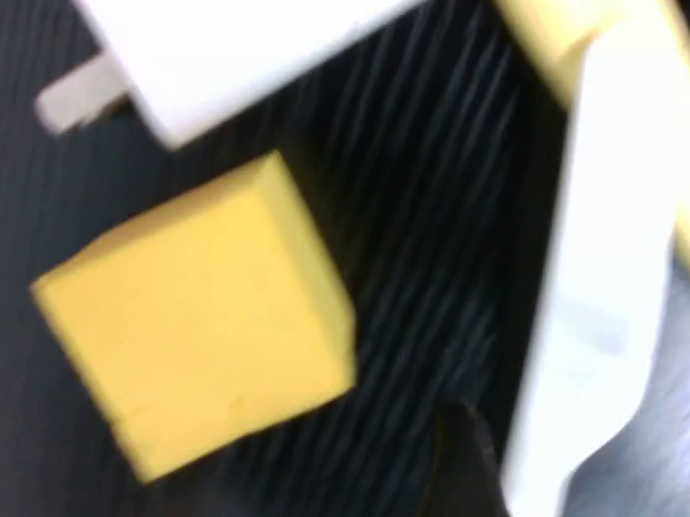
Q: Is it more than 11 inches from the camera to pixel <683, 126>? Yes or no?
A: No.
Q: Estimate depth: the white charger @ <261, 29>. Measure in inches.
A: 4.5 inches.
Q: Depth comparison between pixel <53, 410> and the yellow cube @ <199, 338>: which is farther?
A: Pixel <53, 410>.
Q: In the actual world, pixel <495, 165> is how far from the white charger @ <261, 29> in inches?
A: 2.1 inches.
